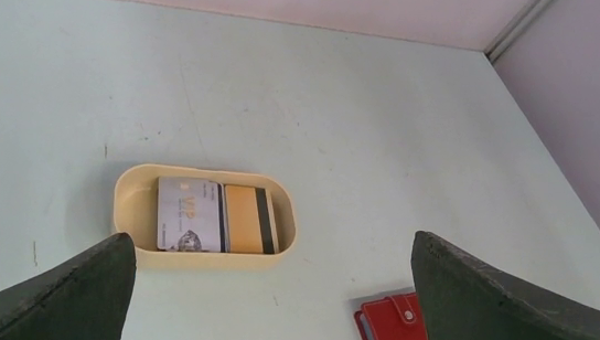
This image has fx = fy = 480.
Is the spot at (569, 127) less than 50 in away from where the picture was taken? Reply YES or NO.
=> YES
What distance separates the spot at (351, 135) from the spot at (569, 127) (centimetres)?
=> Around 49.9 cm.
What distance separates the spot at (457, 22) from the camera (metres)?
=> Maybe 0.961 m.
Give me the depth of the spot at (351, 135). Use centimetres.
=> The camera is 69.3 cm from the spot at (351, 135).
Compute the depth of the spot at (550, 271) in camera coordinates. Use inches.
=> The spot at (550, 271) sits about 27.8 in away.
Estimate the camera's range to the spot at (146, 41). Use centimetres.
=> Its depth is about 63.3 cm.
